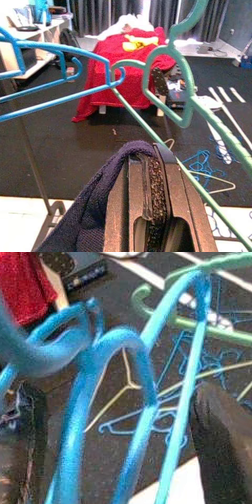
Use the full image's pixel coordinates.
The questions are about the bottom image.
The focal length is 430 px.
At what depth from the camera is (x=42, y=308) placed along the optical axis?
1266mm

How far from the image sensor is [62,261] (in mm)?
1172

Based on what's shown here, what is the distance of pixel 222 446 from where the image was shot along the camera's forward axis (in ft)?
0.281

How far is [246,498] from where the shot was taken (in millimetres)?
76

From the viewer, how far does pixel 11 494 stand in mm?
69

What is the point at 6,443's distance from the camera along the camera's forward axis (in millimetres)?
80

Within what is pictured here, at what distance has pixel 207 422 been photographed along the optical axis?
0.307 feet
